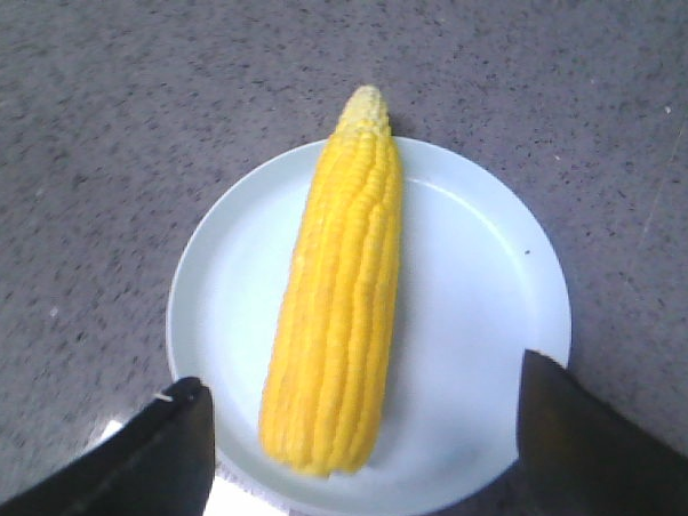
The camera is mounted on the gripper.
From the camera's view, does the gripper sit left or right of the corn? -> right
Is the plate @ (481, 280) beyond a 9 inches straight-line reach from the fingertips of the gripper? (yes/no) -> no
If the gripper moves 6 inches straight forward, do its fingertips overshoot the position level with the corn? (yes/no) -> yes
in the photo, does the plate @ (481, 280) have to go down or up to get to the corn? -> down
